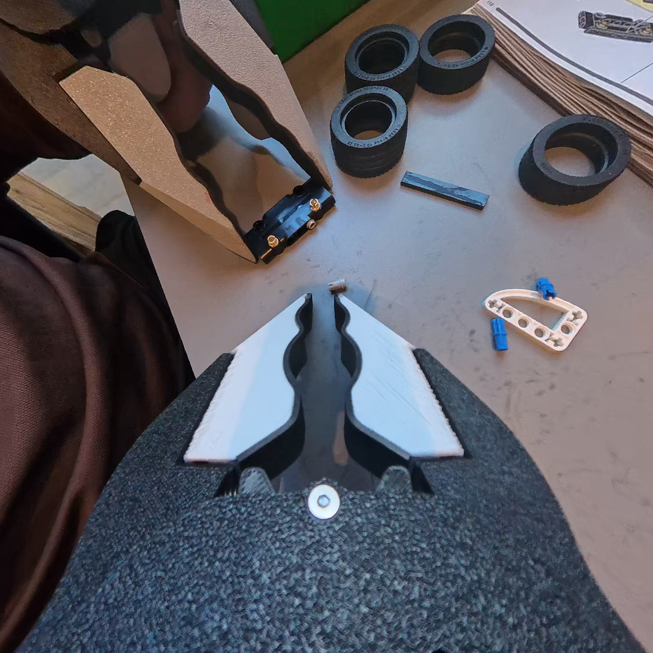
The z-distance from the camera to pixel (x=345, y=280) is 0.153 m.
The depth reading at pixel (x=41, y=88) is 0.108 m.
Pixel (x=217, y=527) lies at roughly 0.048 m from the camera.
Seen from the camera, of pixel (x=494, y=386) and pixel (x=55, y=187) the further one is pixel (x=55, y=187).
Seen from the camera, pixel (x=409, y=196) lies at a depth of 0.161 m.
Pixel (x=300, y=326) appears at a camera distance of 0.110 m.
